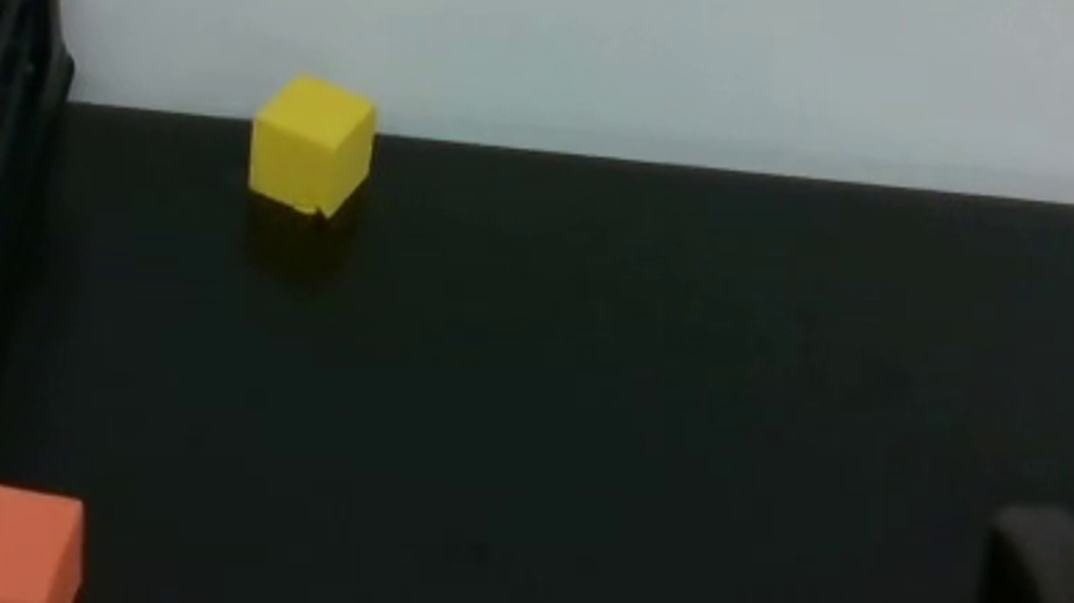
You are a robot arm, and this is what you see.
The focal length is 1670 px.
distance camera to the yellow cube (millimeters): 640
object width the yellow cube (millimeters): 49
